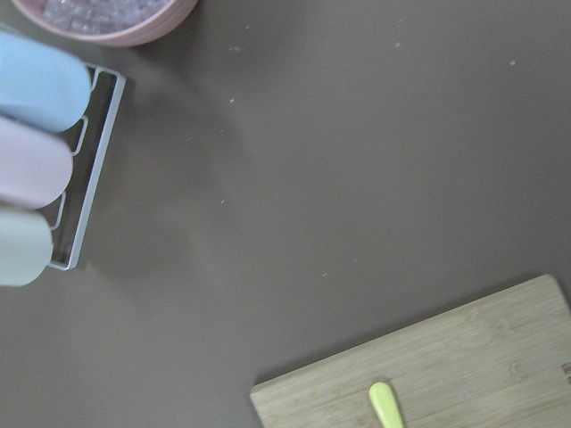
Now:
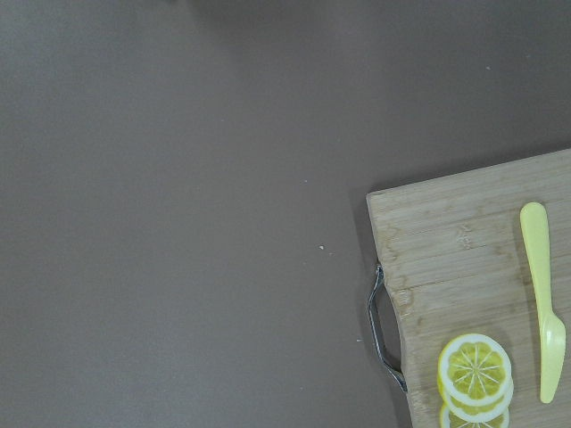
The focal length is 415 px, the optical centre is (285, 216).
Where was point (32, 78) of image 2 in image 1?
out of view
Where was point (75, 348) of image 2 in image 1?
out of view
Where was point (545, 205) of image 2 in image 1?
[390, 382]
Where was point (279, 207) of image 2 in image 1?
[190, 405]
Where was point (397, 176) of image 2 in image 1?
[273, 369]
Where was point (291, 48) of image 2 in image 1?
[175, 286]
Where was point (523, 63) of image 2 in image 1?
[353, 265]
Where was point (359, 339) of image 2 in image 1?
out of view
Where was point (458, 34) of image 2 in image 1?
[296, 253]
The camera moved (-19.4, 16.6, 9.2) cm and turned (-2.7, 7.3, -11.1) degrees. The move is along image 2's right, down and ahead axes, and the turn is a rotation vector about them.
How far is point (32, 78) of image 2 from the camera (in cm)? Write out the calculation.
In image 1: out of view, so can't triangulate
Depth by eye ≈ 35.0 cm
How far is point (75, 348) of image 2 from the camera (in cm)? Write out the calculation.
In image 1: out of view, so can't triangulate
Depth by eye ≈ 36.4 cm
